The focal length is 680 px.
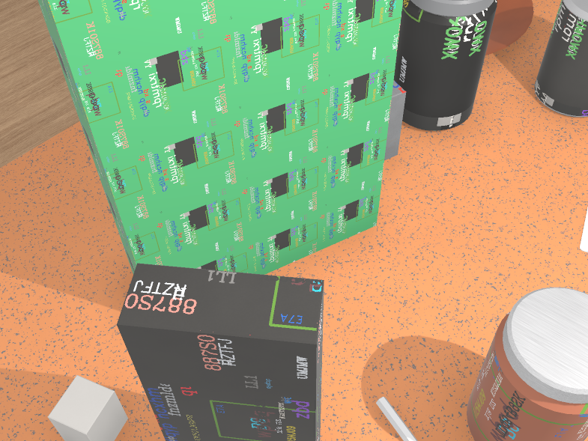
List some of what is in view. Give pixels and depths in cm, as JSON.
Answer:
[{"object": "box", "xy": [227, 354], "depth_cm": 31.1}, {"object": "block", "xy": [88, 414], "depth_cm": 42.6}]

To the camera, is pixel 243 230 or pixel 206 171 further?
pixel 243 230

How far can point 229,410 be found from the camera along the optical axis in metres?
0.359

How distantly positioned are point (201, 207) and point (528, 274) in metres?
0.271

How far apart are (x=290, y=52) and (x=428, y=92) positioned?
0.248 metres

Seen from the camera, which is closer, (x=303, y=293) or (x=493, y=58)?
(x=303, y=293)

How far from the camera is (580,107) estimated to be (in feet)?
2.117

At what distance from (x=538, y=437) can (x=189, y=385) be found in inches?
8.07

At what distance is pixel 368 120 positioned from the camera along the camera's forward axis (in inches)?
18.66

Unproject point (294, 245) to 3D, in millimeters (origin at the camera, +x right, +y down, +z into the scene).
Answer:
(0, 20, 536)

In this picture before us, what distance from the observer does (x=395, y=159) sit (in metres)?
0.628

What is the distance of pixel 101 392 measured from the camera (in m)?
0.435

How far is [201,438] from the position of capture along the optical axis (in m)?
0.394

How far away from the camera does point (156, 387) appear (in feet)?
1.142

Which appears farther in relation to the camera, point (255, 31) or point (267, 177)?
point (267, 177)

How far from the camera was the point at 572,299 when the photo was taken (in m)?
0.386

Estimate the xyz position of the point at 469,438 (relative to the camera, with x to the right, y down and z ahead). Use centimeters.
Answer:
(11.8, 14.7, 45.6)

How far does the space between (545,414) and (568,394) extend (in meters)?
0.023
